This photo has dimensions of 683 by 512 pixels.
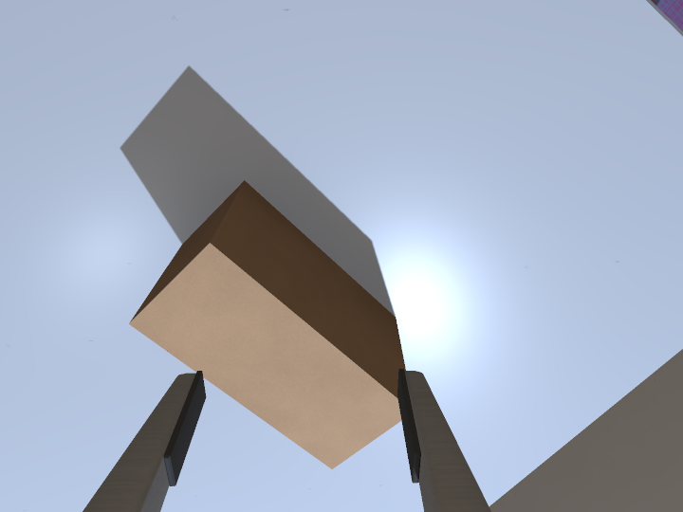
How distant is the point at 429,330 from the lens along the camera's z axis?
313 mm

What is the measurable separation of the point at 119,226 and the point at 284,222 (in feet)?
0.309

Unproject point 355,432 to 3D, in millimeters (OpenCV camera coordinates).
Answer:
(7, 85, 241)

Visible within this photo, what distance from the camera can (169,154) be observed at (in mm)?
262

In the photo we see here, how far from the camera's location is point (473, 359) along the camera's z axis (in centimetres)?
32.3

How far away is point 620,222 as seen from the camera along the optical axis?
0.922 ft

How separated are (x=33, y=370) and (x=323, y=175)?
0.757 feet

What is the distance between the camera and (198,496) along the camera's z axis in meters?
0.378

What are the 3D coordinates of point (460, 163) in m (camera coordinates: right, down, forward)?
(0.063, -0.049, 0.266)

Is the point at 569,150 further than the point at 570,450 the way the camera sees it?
No

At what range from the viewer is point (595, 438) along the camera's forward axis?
0.662 meters

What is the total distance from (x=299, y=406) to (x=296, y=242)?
0.084 m

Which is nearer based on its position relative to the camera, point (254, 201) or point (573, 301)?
point (254, 201)

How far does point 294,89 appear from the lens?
249 mm

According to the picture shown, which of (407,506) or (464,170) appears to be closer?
(464,170)

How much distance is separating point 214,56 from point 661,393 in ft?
2.132

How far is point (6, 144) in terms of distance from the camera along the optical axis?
0.260 metres

